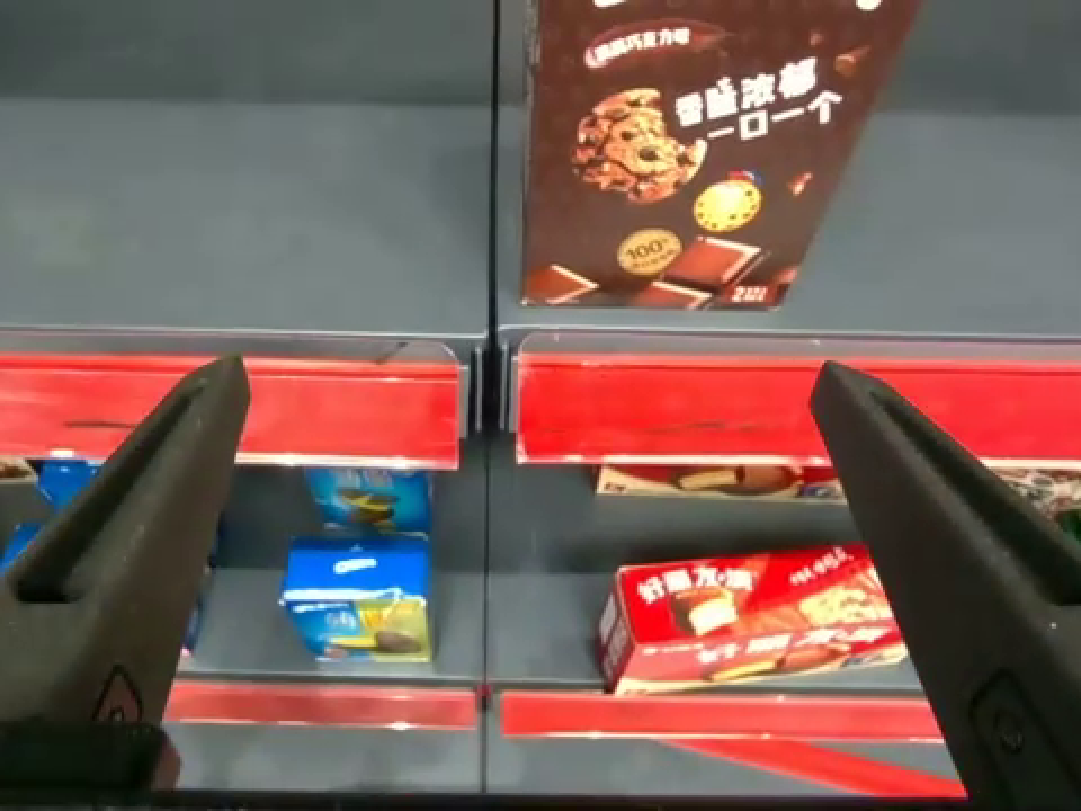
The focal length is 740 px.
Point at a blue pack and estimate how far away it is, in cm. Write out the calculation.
Pixel: (354, 589)
Edges: (282, 599), (426, 599)
Size in the image = 426 - 282 = 144 px
Actual size ≈ 9.8 cm
Depth = focal length · actual size / size in the image = 740 · 9.8 / 144 = 50.4 cm
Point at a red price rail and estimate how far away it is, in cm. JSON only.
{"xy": [629, 397], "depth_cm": 25.1}
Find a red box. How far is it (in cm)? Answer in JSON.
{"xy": [715, 620], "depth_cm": 49.9}
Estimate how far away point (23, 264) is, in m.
0.272
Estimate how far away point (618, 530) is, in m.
0.662
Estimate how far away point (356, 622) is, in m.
0.528
